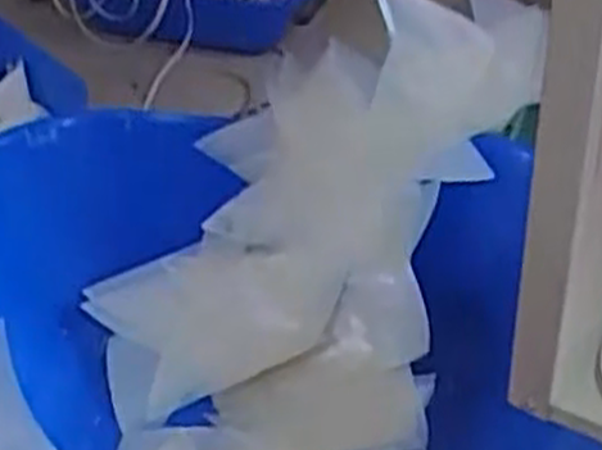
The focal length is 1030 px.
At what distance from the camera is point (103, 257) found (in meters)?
0.93

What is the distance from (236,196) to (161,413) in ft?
0.66

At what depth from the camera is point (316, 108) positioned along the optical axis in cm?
91.0

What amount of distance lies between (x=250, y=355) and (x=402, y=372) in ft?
0.45

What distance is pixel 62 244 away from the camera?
930 millimetres

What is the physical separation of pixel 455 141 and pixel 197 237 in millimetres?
240

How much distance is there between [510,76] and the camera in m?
0.88

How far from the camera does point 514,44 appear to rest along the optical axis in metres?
0.87

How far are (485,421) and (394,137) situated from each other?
0.26 metres

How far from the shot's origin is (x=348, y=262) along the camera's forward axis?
0.90 m

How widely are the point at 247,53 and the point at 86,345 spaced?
1930 mm

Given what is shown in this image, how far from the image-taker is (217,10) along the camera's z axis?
8.486 feet

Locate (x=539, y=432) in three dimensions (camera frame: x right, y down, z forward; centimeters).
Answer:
(19.8, 17.3, 83.1)

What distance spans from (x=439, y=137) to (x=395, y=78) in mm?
64

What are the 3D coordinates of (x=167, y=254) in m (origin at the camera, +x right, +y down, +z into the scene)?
(-0.115, 0.027, 0.925)

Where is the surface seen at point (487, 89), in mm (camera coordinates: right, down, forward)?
(161, -118, 891)

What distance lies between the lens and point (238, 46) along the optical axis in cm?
275.1

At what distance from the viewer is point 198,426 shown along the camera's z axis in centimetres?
85.5
